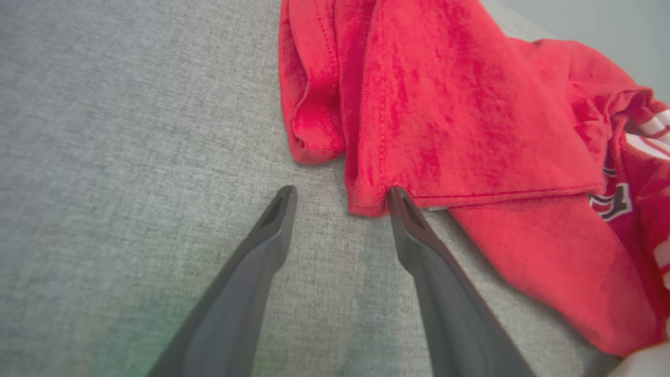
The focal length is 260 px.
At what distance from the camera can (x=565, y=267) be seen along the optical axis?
0.10m

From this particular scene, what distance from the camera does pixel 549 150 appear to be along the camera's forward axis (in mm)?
94

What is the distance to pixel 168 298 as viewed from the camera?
0.08 m

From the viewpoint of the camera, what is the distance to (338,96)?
0.352ft

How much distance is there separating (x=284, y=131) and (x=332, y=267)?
5.8 centimetres

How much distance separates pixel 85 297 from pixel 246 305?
0.162 feet

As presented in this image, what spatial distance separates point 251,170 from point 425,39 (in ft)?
0.29

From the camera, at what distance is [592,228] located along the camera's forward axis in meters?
0.10

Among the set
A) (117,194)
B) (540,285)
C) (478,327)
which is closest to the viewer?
(478,327)

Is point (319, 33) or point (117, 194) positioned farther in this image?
point (319, 33)

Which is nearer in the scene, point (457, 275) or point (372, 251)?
point (457, 275)

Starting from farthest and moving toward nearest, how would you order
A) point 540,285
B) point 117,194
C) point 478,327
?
point 540,285
point 117,194
point 478,327

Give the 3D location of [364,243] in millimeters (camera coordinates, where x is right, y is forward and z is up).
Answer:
(12, 100, -25)

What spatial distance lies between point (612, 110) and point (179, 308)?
0.854ft

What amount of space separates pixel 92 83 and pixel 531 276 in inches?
7.46

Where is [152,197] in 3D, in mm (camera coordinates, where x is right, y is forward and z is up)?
(-61, 84, -6)

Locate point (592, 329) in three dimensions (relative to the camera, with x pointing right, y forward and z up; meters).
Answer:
(0.114, 0.105, -0.067)

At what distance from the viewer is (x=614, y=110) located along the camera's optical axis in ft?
0.52

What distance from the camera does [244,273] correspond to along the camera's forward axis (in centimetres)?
6.9

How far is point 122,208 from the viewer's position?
8.0cm

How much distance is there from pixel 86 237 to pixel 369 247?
94mm

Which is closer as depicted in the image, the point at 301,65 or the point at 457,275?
the point at 457,275

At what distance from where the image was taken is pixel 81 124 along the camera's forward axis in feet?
0.28
